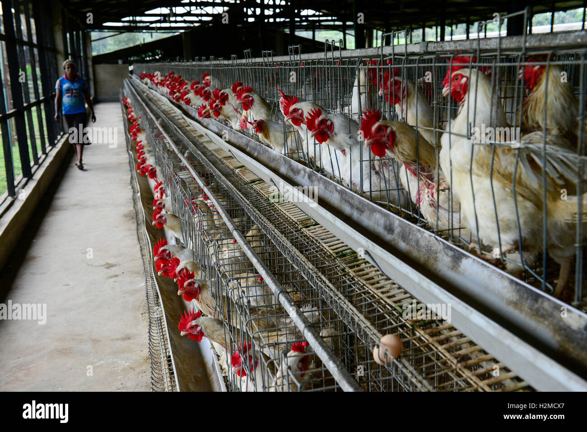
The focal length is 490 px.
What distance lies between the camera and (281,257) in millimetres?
2191

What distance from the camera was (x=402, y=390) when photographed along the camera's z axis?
1.38m

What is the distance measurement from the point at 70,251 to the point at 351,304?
4.40 meters

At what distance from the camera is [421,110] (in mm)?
2217

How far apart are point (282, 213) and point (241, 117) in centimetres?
179

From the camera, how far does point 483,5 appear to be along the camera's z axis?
571 inches

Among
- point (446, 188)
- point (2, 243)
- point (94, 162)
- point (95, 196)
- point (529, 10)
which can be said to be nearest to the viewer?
point (529, 10)

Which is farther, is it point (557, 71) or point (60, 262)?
point (60, 262)

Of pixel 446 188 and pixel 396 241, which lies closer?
pixel 396 241

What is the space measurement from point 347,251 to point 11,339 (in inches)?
107

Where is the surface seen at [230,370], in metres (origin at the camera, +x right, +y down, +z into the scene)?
(-0.27, 0.66, 2.07)

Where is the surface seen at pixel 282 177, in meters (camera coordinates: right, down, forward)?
(-0.06, -0.20, 2.46)

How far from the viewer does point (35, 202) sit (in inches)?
251

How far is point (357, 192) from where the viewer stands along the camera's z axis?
214 cm

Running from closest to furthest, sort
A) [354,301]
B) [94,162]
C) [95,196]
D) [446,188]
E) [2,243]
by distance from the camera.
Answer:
[354,301]
[446,188]
[2,243]
[95,196]
[94,162]

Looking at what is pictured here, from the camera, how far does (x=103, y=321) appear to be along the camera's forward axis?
3.62 meters

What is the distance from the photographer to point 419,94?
2172 millimetres

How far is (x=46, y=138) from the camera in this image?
9.73m

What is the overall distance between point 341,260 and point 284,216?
0.60 meters

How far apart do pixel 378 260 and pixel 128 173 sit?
7.66 meters

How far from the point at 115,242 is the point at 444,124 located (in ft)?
12.9

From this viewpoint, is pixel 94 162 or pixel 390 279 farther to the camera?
pixel 94 162

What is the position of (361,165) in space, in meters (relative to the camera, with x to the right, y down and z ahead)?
(0.29, -0.22, 2.08)
